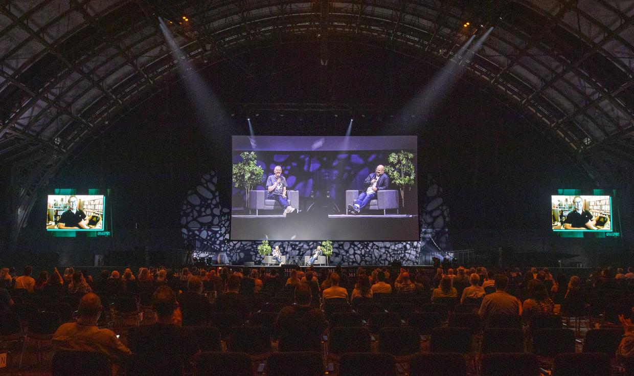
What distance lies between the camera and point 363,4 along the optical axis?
1952 centimetres

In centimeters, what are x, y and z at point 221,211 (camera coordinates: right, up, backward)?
(-413, -99, -2355)

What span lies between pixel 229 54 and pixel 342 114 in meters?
5.25

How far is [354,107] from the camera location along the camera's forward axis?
868 inches

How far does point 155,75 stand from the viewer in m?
22.2

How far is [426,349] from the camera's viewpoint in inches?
303

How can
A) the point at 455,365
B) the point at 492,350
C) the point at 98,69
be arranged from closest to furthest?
the point at 455,365, the point at 492,350, the point at 98,69

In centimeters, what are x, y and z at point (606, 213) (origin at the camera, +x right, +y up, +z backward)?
(1155, -100, -2183)

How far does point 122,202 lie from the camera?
2280 centimetres

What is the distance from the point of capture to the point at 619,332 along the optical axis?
5.31m

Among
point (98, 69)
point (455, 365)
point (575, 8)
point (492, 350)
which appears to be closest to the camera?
point (455, 365)

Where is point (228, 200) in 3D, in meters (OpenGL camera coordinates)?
(-3.78, -0.53, -23.42)

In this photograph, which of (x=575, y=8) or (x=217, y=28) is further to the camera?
(x=217, y=28)

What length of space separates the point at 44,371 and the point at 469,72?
19.7 metres

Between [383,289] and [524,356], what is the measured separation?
20.4 ft

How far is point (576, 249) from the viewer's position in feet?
74.4

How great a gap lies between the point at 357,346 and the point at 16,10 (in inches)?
575

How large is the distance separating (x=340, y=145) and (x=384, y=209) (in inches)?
128

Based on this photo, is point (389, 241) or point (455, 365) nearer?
point (455, 365)

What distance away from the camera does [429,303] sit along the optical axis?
8203 millimetres

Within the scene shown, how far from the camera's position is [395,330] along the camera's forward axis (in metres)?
5.36

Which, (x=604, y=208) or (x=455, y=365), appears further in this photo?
(x=604, y=208)

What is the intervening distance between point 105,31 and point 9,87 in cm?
366
